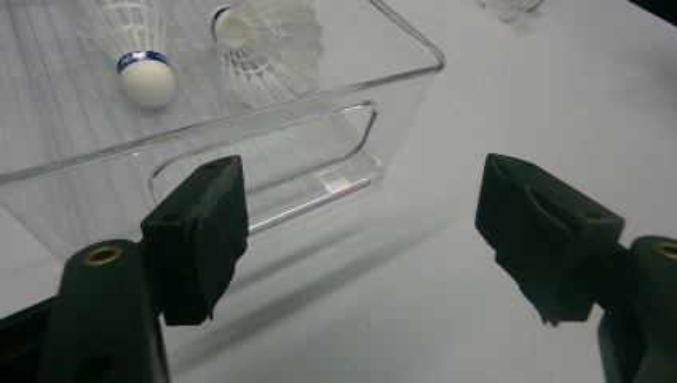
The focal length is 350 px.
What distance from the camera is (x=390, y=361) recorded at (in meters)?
0.144

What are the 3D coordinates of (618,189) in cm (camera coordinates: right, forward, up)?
(19.9, 24.4, 0.2)

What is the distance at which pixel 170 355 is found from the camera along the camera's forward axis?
128mm

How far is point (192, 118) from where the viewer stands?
0.200 m

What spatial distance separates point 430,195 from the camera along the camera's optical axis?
0.666ft

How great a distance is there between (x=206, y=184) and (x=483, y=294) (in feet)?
0.477

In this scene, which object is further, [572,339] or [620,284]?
[572,339]

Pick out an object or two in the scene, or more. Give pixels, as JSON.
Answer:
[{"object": "clear plastic box", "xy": [407, 47]}]

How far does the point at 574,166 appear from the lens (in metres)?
0.248

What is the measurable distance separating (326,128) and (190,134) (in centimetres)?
13.0

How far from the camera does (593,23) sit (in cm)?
44.0

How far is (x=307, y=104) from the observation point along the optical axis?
11.5 centimetres

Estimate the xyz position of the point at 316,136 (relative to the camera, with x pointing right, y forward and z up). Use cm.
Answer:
(-1.3, 21.2, 3.4)

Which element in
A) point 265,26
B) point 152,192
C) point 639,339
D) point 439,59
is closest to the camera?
point 639,339

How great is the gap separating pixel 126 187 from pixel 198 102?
0.123m

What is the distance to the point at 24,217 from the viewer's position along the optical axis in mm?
90

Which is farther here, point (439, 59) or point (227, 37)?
point (227, 37)

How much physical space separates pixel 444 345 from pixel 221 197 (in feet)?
0.399
